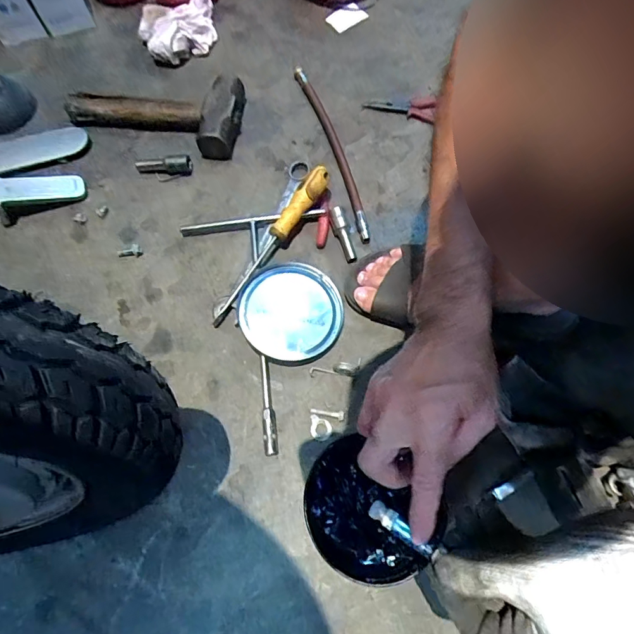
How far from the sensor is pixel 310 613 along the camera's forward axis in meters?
0.43

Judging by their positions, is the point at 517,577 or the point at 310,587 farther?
the point at 310,587

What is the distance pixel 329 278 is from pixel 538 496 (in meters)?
0.34

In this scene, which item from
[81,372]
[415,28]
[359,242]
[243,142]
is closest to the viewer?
[81,372]

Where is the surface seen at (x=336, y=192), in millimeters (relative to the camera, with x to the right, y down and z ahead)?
(28, -179, 623)

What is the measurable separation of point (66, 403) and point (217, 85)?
600mm

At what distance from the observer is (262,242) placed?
1.923 feet

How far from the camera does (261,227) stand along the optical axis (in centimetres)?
59.7

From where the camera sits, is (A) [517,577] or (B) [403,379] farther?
(B) [403,379]

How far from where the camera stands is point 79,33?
2.471 ft

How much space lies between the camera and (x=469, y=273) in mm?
316

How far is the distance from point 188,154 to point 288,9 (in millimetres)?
409

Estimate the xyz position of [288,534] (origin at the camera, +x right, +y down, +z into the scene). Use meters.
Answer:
(-0.030, 0.229, 0.456)

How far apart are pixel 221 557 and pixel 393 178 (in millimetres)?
533

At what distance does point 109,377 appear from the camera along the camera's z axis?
0.799 feet

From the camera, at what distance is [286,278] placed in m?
0.56

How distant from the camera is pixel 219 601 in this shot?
1.435 ft

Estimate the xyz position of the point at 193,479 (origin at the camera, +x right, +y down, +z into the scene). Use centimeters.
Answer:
(-13.7, 18.1, 48.1)

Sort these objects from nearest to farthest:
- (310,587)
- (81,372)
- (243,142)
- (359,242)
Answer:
1. (81,372)
2. (310,587)
3. (359,242)
4. (243,142)

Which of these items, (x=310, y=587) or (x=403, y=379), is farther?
(x=310, y=587)

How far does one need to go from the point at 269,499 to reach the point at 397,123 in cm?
57.2

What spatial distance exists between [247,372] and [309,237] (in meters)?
0.20

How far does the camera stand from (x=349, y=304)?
0.55 meters
